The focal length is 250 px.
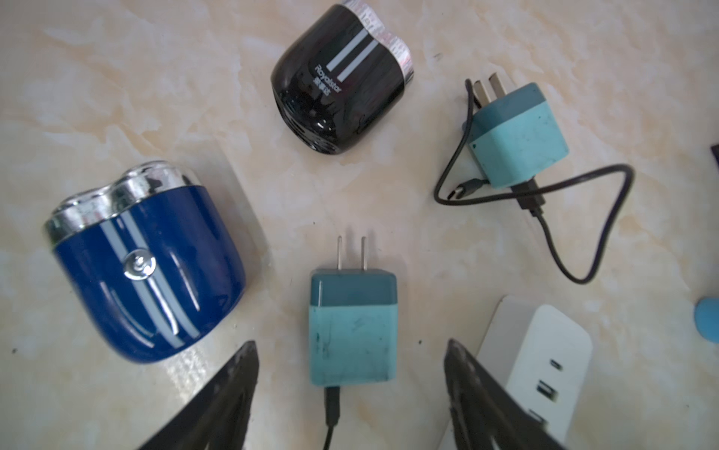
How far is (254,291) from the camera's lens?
0.129 metres

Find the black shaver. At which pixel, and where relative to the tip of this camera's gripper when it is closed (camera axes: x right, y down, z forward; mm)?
[342,81], offset (-4, -109, 23)

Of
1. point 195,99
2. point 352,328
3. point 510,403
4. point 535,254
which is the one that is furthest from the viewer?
point 535,254

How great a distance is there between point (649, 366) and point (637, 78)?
202mm

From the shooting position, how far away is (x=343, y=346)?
0.111 meters

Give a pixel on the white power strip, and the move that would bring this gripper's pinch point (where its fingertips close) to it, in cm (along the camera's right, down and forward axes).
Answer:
(545, 350), offset (9.9, 1.4, 3.4)

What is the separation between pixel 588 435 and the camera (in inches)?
6.09

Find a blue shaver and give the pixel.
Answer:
(144, 264)

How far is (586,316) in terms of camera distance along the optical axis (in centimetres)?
16.5

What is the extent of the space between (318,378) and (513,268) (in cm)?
13.2

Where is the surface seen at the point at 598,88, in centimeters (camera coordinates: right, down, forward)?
(19.1, -9.1, 19.3)

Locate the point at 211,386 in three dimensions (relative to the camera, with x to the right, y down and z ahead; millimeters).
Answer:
(-41, 47, 74)

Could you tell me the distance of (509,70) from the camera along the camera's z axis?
17.8 centimetres

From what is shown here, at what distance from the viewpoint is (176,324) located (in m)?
0.096

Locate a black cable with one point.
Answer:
[330,413]

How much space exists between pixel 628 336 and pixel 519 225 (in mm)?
104

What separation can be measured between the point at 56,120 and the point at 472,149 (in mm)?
222

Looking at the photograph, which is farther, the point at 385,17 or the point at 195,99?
the point at 385,17

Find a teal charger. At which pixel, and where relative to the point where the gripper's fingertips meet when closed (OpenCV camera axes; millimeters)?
[352, 335], offset (0, -1, 17)

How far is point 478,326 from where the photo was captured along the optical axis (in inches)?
5.89

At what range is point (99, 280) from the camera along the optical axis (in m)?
0.090

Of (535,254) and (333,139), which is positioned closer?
(333,139)
